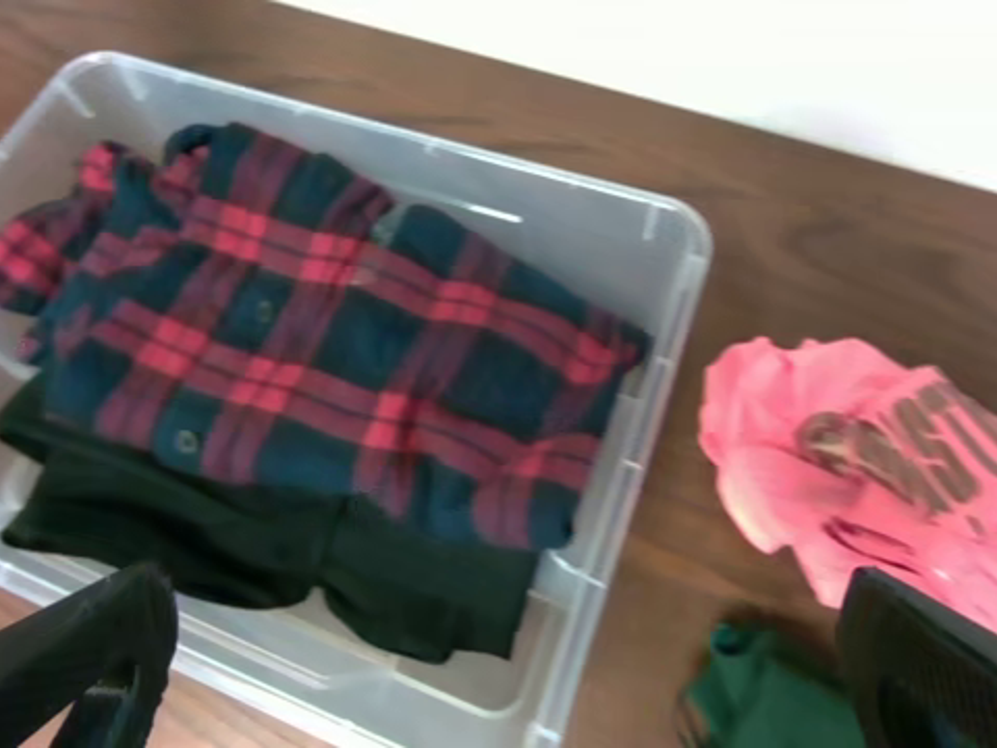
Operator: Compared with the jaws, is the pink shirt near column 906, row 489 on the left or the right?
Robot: right
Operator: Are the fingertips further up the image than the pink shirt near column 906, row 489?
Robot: no
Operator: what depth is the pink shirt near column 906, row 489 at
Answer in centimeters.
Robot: 34.8
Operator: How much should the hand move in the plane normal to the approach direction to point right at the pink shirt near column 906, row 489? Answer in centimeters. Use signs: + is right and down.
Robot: (20.7, 12.9)
